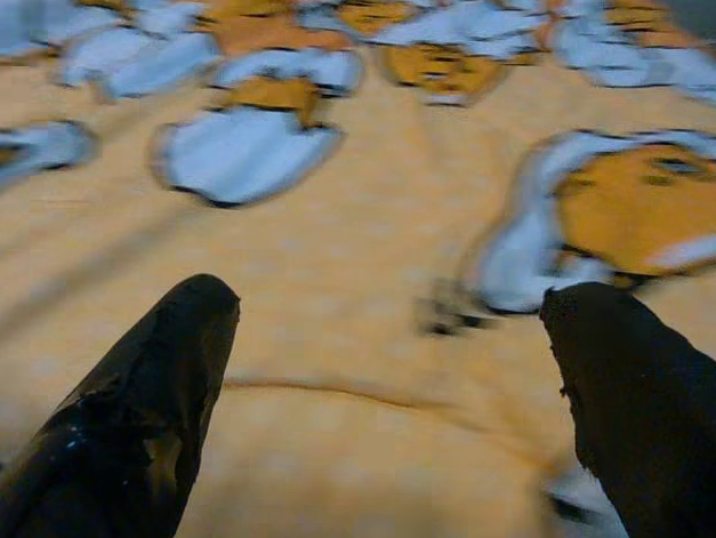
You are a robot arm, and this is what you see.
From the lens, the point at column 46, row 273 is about 24.2 centimeters away.
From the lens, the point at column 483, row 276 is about 24.8 centimeters away.
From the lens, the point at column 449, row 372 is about 21.5 centimeters away.
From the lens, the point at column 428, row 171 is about 30.9 centimeters away.
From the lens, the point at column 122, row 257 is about 25.1 centimeters away.
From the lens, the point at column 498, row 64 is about 42.7 centimeters away.
